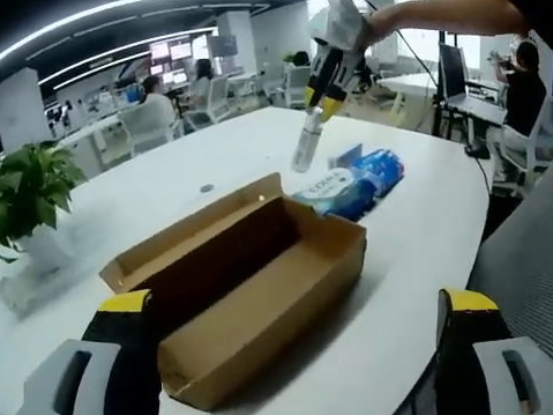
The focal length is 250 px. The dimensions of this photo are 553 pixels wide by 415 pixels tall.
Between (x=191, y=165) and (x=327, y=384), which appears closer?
(x=327, y=384)

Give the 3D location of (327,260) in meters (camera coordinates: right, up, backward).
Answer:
(0.079, -0.085, -0.377)

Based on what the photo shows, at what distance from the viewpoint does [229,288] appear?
0.36 m

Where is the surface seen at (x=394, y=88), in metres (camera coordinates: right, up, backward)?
(1.102, 1.111, -1.917)

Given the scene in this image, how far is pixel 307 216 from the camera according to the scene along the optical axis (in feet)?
1.21

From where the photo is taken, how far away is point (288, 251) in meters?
0.41

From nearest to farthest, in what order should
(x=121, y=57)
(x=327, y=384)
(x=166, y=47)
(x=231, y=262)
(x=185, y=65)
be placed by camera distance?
(x=327, y=384)
(x=231, y=262)
(x=166, y=47)
(x=185, y=65)
(x=121, y=57)

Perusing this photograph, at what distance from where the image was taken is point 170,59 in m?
2.75

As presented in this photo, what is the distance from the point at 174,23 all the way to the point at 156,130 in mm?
5150

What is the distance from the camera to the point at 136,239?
484 millimetres

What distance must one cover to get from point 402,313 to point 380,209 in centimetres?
23.5

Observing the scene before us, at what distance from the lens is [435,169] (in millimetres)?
548

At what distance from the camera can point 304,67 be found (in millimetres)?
2762

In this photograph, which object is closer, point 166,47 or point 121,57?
point 166,47

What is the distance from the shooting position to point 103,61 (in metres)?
4.37

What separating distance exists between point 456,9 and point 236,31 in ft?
22.25

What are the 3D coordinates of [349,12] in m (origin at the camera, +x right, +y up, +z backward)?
(0.092, 0.255, -0.235)

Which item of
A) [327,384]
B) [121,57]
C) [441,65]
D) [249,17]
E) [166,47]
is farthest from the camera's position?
[249,17]

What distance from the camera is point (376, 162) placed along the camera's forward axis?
0.49 meters

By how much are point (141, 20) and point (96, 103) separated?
7.285ft

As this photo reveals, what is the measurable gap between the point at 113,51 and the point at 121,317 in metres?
7.16

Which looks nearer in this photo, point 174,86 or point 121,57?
point 174,86

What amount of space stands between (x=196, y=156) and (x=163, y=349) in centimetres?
69.2
